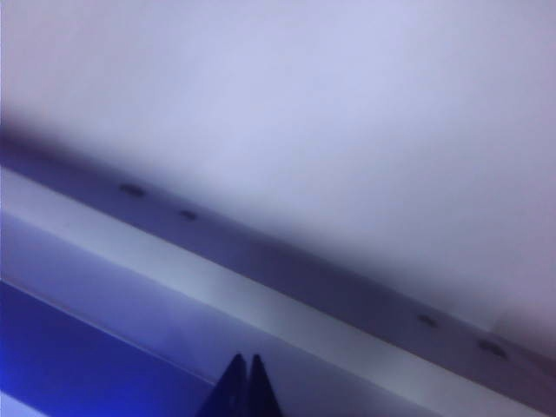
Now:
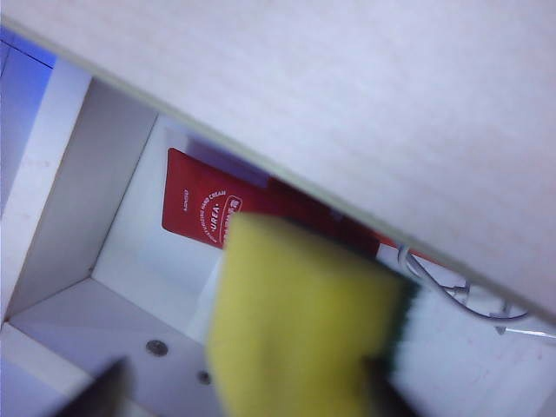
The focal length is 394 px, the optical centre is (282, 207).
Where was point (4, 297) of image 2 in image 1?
out of view
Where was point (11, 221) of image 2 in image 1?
out of view
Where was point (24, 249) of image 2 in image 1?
out of view
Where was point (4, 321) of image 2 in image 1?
out of view
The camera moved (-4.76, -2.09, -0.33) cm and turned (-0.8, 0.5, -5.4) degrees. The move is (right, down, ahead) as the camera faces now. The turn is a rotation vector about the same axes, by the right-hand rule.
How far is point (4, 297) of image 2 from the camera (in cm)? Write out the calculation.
In image 1: out of view, so can't triangulate
Estimated depth ≈ 19.1 cm
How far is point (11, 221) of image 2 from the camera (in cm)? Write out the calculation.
In image 1: out of view, so can't triangulate
Estimated depth ≈ 18.4 cm
